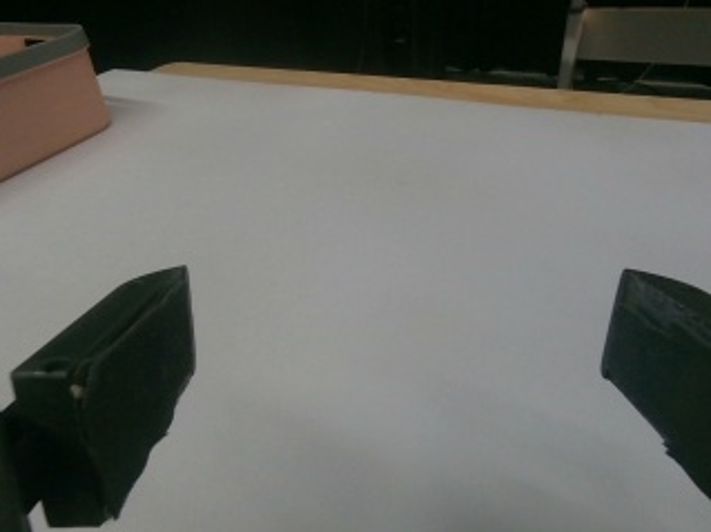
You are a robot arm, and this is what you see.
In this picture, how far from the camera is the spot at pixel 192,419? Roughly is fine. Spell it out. One hundred ninety-nine millimetres.
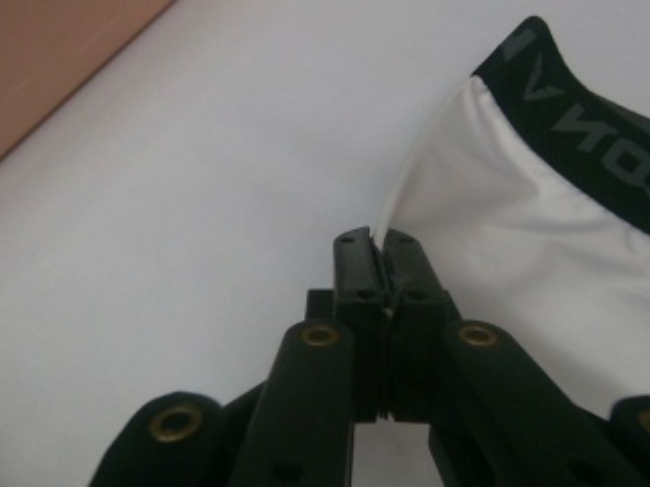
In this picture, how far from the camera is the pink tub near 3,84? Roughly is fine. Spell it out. One hundred ninety-two millimetres.
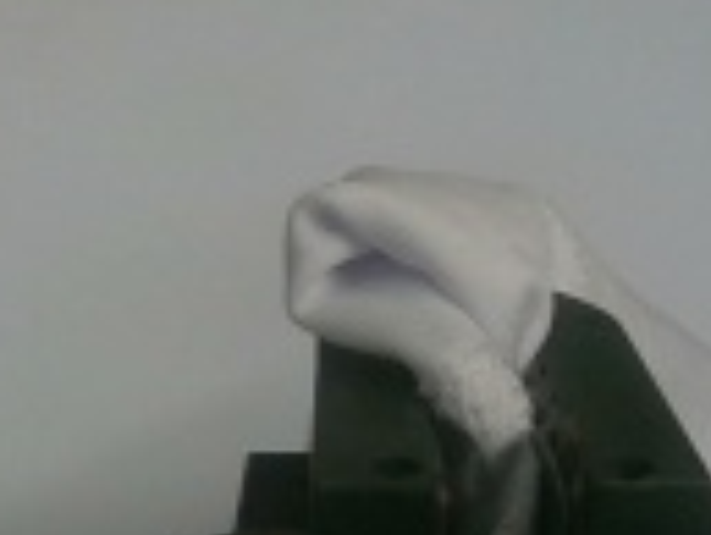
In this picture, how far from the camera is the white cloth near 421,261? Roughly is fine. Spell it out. One hundred one millimetres.
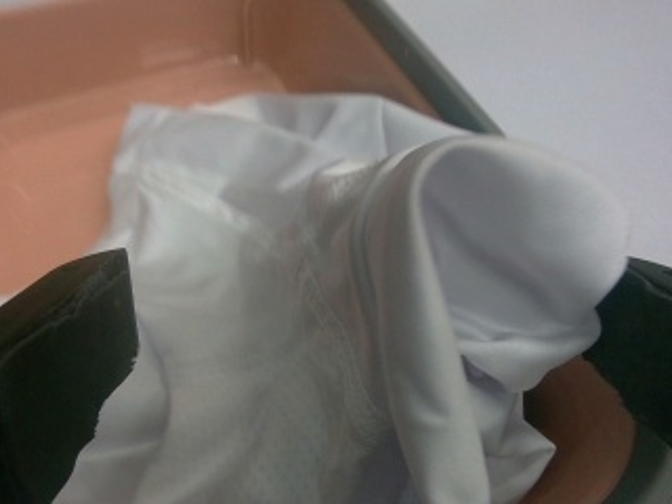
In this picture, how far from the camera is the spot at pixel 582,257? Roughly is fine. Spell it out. Sixty-five millimetres.
